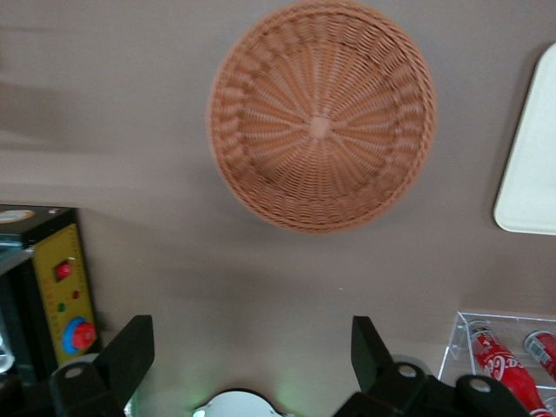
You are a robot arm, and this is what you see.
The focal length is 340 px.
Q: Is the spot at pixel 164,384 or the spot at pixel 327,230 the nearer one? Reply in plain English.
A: I'd say the spot at pixel 327,230.
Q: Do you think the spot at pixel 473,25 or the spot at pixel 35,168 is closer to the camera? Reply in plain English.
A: Should be the spot at pixel 473,25.
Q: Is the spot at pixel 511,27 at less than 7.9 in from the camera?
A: No.
